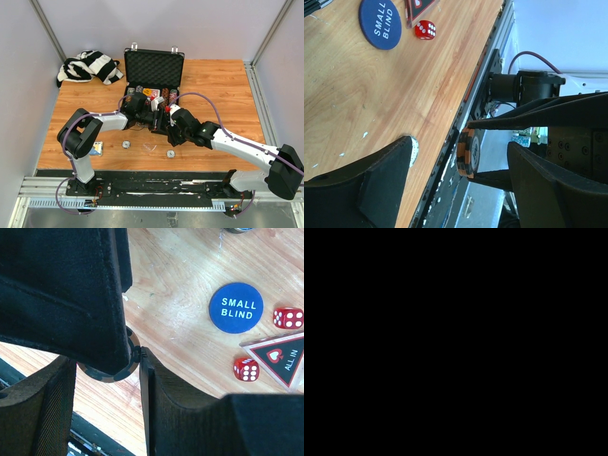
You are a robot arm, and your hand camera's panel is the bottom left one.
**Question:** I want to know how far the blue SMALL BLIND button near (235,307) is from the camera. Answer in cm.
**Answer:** Estimated at 22.0 centimetres.

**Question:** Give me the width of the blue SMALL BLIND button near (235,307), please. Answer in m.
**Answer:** I'd say 0.049 metres.

